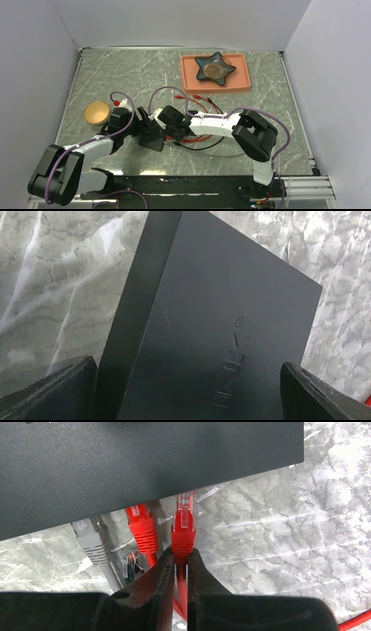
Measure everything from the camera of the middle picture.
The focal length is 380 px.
What's the along-axis gap between the gripper tips and the flat matte-black rectangular switch at (211, 341) in meters?
Answer:
0.013
Please say whether the flat matte-black rectangular switch at (211, 341) lies to the right of the robot's hand.
Answer:
yes
